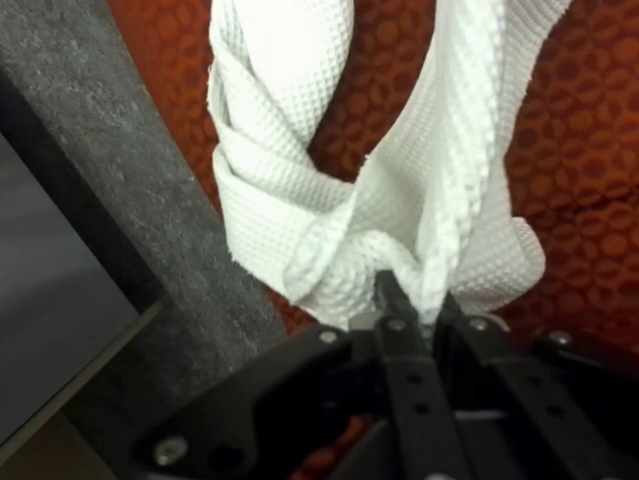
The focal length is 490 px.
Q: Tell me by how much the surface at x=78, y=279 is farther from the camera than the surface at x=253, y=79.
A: about 60 centimetres
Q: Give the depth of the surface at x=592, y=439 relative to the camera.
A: about 8 centimetres
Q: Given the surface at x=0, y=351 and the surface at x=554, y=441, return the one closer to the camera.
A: the surface at x=554, y=441
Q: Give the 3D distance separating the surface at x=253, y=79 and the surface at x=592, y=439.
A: about 21 centimetres
